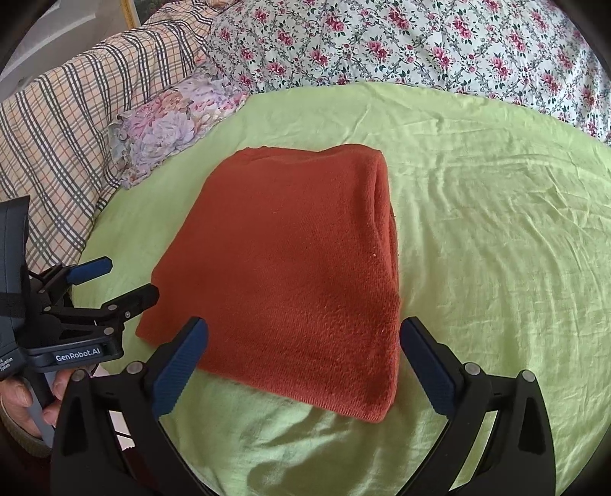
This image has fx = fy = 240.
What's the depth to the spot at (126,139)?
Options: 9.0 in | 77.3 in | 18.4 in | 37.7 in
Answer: 18.4 in
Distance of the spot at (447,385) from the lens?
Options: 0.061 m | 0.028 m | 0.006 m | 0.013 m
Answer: 0.061 m
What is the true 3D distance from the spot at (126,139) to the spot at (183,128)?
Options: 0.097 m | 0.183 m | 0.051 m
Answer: 0.183 m
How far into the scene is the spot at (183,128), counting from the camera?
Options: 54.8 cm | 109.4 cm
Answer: 54.8 cm
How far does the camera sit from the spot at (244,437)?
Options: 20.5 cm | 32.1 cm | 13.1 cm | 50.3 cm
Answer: 13.1 cm
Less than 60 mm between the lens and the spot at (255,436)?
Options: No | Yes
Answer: No
